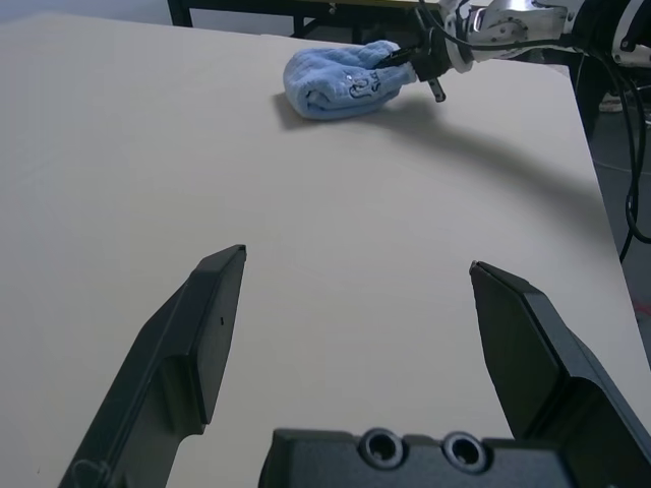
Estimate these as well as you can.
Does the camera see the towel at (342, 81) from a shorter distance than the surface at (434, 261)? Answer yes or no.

No.

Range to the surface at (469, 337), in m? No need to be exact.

0.27 m.

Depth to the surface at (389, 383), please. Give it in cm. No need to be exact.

25 cm.

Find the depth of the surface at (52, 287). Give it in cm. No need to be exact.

30 cm.

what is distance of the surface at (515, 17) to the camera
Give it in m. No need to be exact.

0.40 m.

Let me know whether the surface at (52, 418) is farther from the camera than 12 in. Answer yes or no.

No.

